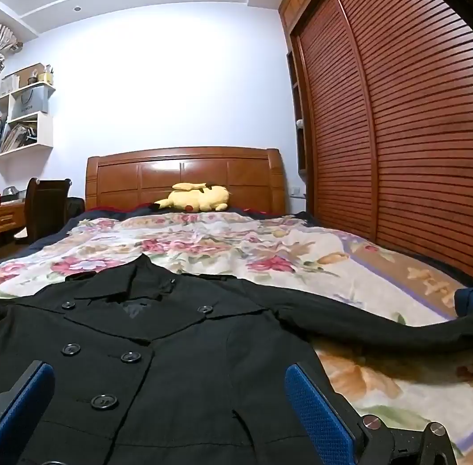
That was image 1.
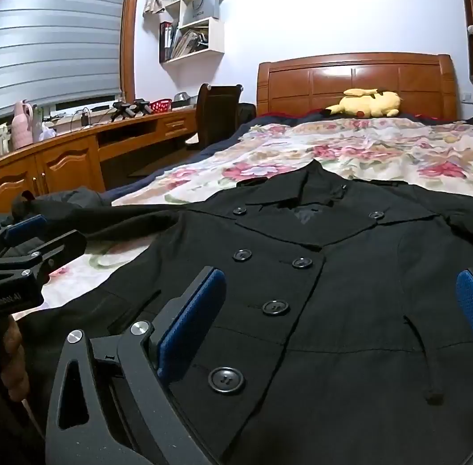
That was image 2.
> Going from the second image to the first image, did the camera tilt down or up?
Up
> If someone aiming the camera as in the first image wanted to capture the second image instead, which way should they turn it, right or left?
Left
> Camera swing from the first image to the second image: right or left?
Left
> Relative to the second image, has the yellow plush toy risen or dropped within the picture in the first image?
Dropped
